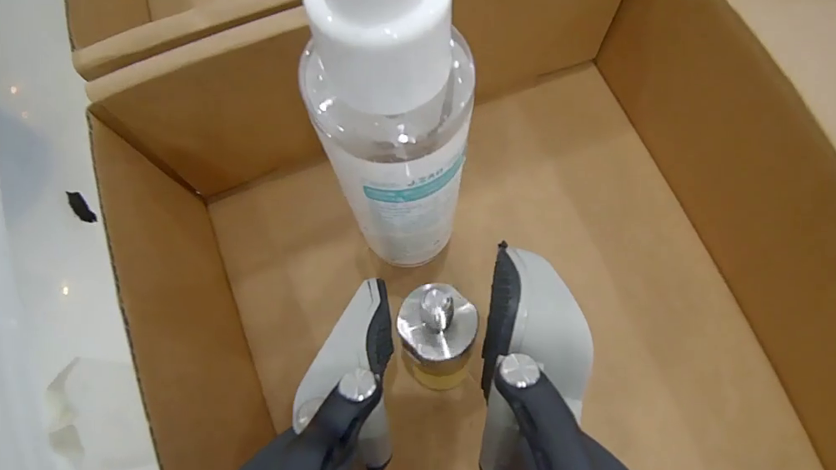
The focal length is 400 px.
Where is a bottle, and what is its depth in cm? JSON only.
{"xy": [387, 69], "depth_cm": 7.0}
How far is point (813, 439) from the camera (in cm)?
16.0
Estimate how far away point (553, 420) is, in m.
0.078
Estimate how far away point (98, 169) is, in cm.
11.1
